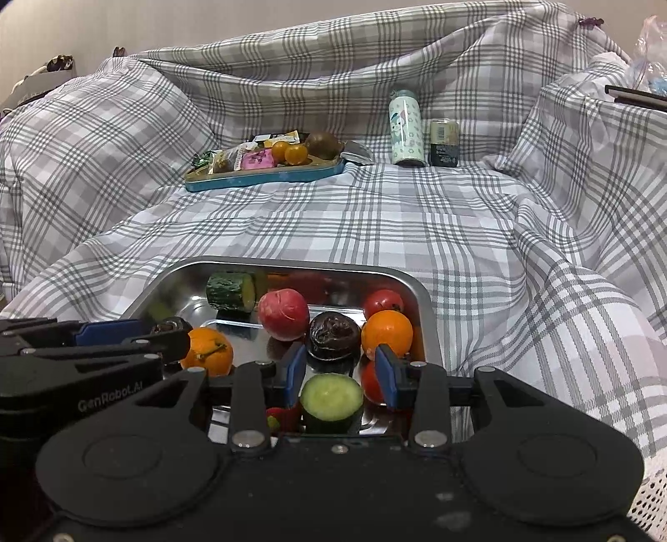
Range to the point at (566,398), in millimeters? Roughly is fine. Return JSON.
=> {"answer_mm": 108}
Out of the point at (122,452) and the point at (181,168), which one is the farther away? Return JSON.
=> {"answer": "point at (181,168)"}
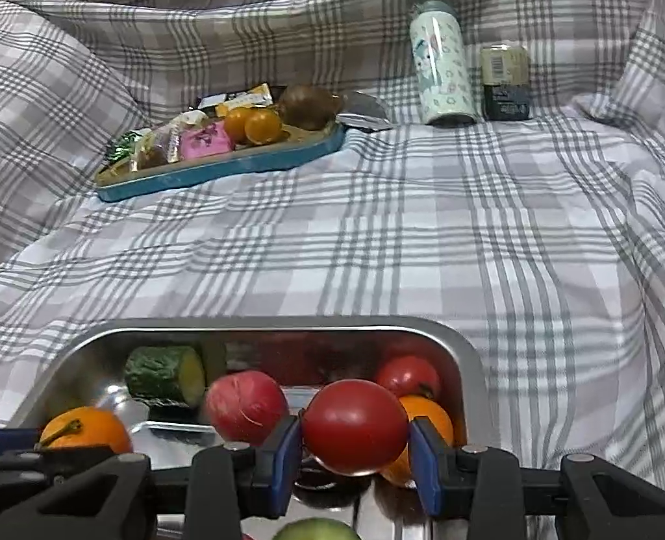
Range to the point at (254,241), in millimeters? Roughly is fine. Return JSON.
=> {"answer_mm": 382}
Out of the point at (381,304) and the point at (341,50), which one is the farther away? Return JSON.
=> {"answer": "point at (341,50)"}
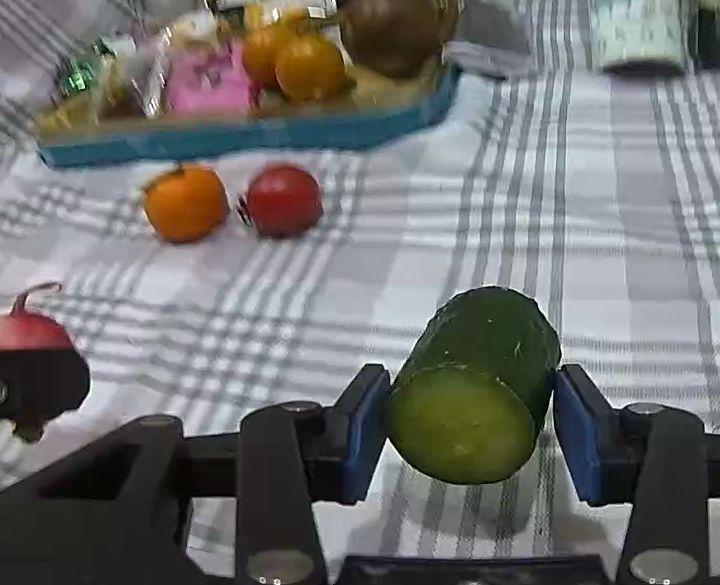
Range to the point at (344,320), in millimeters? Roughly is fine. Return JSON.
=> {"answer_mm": 263}
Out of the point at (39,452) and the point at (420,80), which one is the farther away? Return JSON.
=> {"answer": "point at (420,80)"}
